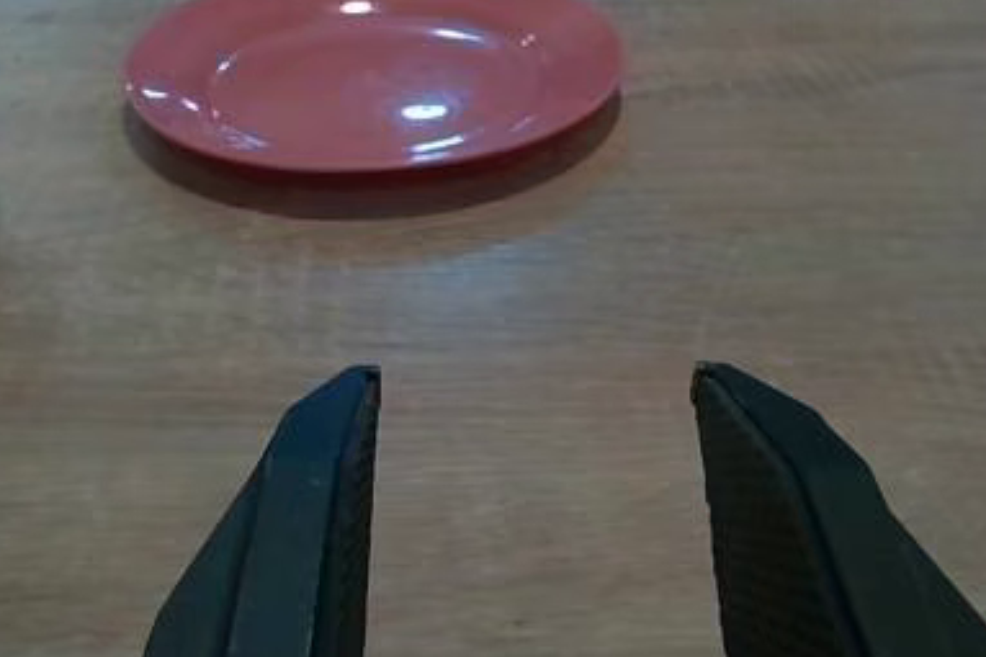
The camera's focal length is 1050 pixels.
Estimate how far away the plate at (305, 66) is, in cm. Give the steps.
Real size ≈ 19.4 cm
Edge pixels: (127, 66), (621, 66)
Size in the image = 621 - 127 = 494 px
Depth = focal length · real size / size in the image = 1050 · 19.4 / 494 = 41.2 cm
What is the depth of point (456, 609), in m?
0.224
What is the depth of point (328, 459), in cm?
8.5
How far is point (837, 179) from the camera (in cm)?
37.0
